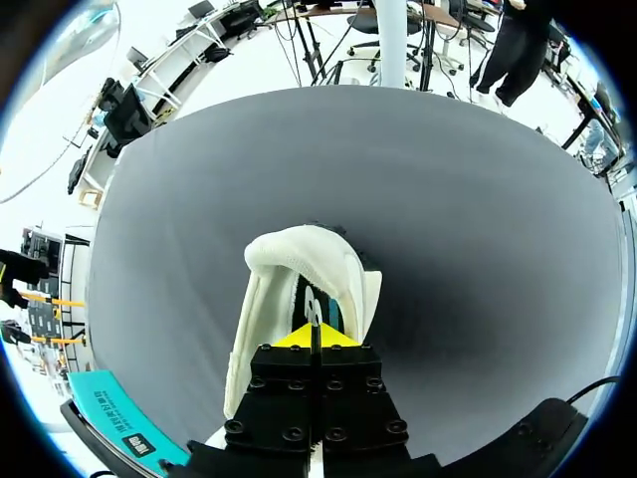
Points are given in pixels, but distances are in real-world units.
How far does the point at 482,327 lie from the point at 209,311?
0.302 metres

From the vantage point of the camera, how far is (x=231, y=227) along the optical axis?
0.773 ft

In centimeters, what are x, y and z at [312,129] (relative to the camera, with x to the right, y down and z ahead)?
(-0.6, -14.6, 24.1)

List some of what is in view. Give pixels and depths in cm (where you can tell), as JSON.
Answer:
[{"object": "dark insole", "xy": [316, 303], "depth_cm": 13.5}, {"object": "white shoe", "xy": [289, 270]}]

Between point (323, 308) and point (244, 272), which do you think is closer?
point (323, 308)

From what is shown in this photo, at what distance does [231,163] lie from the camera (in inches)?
10.25

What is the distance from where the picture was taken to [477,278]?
0.162m

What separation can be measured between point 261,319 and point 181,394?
26.0cm

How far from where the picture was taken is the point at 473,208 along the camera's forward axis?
0.578ft

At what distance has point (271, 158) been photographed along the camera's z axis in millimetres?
245

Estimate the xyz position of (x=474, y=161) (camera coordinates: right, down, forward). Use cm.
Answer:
(18.7, -9.8, 18.5)

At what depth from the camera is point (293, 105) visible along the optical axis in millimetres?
261

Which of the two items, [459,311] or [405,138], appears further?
[405,138]

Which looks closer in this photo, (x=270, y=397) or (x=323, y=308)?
(x=270, y=397)

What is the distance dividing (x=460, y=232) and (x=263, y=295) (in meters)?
0.189

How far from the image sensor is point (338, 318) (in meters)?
0.118

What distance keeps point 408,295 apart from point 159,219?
1.224ft

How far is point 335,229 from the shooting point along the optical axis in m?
0.202
